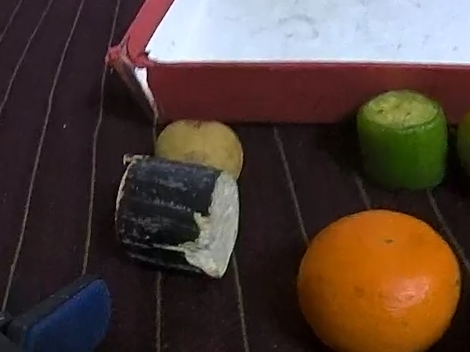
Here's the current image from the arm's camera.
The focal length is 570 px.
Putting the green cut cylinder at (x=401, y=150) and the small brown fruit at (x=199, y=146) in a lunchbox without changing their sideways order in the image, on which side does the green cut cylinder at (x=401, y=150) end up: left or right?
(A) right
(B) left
(A) right
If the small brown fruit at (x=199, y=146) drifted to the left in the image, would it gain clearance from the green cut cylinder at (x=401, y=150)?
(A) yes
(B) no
(A) yes
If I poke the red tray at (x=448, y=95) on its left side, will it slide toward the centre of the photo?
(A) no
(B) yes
(A) no
